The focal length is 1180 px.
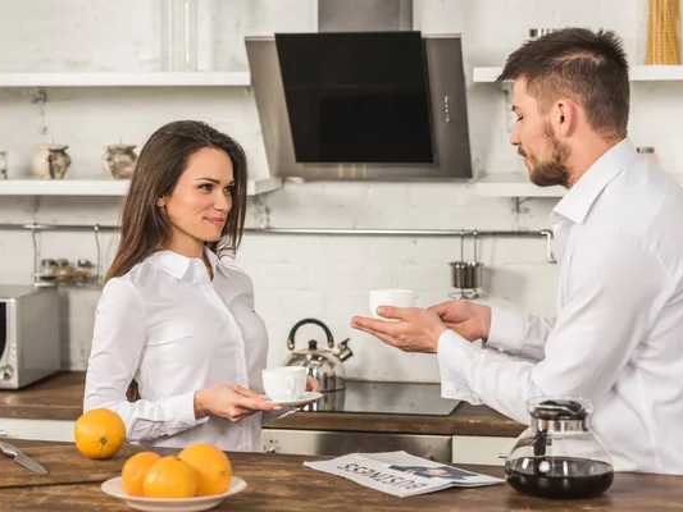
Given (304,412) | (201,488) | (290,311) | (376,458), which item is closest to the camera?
(201,488)

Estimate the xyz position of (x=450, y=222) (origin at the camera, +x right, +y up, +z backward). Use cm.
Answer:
(40, 12, -429)

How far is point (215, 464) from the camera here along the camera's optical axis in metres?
1.97

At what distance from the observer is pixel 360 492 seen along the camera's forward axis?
209 cm

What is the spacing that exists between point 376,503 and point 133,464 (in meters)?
0.42

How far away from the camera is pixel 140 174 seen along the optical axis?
2.88m

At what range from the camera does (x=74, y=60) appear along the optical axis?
447cm

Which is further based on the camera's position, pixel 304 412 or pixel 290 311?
pixel 290 311

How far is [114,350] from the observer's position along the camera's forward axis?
8.61 feet

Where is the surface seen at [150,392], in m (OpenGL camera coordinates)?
(-0.44, -0.32, -2.73)

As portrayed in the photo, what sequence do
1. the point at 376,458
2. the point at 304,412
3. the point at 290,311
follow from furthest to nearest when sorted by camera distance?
1. the point at 290,311
2. the point at 304,412
3. the point at 376,458

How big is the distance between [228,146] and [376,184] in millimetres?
1414

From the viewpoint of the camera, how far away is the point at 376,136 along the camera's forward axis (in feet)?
13.6

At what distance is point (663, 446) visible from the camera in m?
2.25

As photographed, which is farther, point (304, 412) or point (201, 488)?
point (304, 412)

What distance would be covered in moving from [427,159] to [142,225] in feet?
5.11

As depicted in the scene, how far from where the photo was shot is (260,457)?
235cm

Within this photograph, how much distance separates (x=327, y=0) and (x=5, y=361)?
1.67m

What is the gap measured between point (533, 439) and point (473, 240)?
7.62 feet

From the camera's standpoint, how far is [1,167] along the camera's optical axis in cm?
441

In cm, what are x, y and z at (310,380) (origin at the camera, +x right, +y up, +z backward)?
(-7, -29, -272)

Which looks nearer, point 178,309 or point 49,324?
point 178,309

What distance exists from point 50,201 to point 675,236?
293cm
